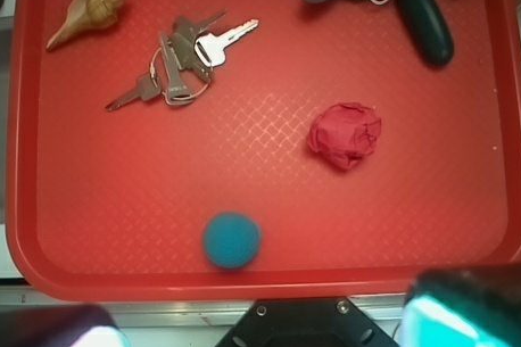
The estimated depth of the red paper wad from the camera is 25.5 cm.
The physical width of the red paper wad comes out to 4.6 cm.
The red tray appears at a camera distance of 29.2 cm.
